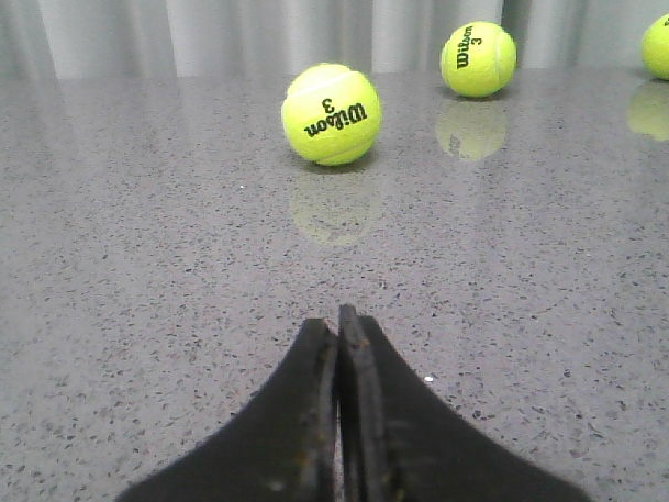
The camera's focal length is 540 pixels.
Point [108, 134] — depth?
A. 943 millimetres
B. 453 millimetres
B.
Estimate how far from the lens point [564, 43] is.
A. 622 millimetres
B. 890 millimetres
A.
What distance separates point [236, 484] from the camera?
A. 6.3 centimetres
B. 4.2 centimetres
A.
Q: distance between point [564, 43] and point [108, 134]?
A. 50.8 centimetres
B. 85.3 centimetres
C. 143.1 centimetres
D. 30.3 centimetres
A.
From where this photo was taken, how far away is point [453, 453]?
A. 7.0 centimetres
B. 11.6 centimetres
A.
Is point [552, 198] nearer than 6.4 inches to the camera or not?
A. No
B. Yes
A.
